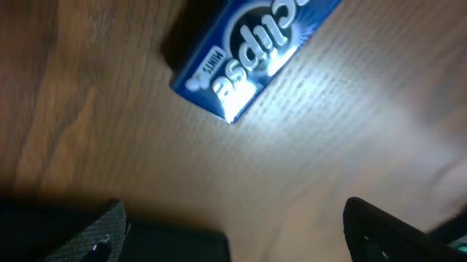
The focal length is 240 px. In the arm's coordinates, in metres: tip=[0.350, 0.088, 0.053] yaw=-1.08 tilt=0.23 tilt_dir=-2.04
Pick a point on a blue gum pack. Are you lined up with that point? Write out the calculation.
Blue gum pack: pixel (261, 29)
Going straight down, the gripper lands at: (217, 125)
Gap right in the picture ~ 0.017 m
Gap up in the picture ~ 0.062 m
Picture right, in the arm's axes = (cos(yaw), sin(yaw)) = (cos(-1.08), sin(-1.08)) = (0.471, -0.882)
Picture up, in the arm's axes = (-sin(yaw), cos(yaw)) = (0.882, 0.471)
Move = gap right * picture right + gap up * picture up = 0.017 * (0.471, -0.882) + 0.062 * (0.882, 0.471) = (0.063, 0.014) m
Goal = tip + move = (0.350, 0.088) + (0.063, 0.014) = (0.413, 0.102) m
Length of the move = sqrt(0.063**2 + 0.014**2) = 0.065 m
Lined up (within 0.02 m)? 0.065 >= 0.02, so no
